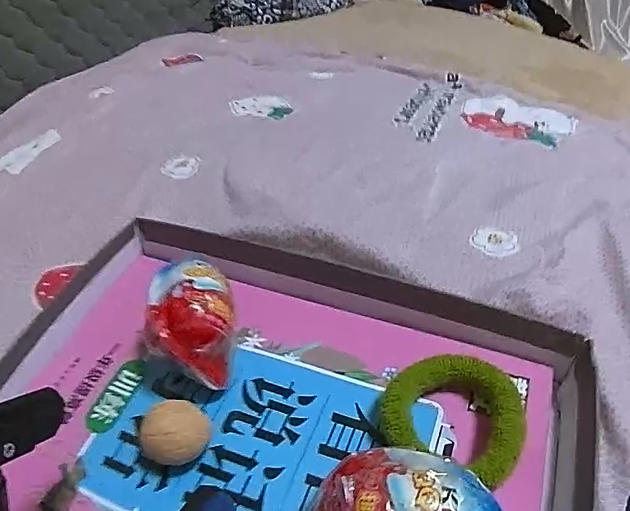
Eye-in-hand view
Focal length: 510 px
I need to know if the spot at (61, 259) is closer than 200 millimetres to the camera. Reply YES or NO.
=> NO
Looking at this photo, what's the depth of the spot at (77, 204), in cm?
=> About 40.6 centimetres.
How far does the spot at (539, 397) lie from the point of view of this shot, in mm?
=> 251 millimetres from the camera.
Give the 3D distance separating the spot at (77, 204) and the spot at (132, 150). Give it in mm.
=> 90 millimetres
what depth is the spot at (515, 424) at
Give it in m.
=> I'd estimate 0.216 metres.
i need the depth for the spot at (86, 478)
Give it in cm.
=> It's roughly 21.9 centimetres from the lens.
